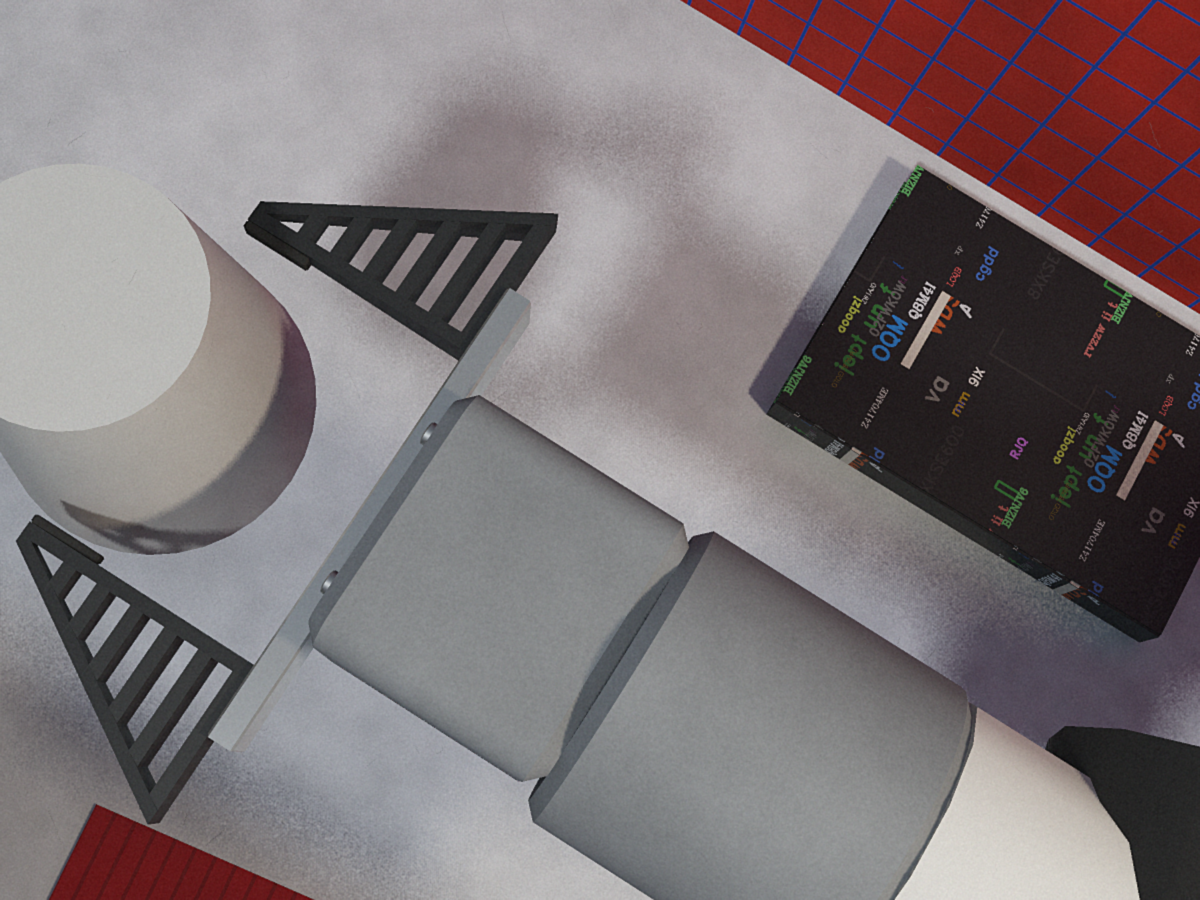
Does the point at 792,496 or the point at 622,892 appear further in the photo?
the point at 792,496

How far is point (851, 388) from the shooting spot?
655mm

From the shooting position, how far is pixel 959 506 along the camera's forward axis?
2.128 ft

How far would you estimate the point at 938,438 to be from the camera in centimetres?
65.4

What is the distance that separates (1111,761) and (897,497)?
35.5 cm

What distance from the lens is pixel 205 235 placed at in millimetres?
312

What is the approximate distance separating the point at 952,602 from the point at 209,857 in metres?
0.305

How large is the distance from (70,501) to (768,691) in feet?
0.484

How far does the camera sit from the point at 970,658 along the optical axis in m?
0.655

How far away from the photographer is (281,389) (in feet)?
1.138

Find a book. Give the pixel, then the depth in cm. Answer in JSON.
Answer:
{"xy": [1013, 403], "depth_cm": 66.1}

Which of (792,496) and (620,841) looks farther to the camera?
(792,496)

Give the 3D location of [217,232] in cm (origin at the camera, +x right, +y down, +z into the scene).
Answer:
(-15.4, -8.8, 65.8)

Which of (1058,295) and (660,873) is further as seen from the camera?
(1058,295)

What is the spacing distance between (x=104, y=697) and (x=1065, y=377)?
1.503ft

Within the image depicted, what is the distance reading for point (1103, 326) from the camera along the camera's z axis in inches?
26.52

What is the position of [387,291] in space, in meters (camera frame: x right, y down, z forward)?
(-0.044, -0.033, 0.336)

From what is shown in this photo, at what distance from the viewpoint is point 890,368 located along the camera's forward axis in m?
0.659
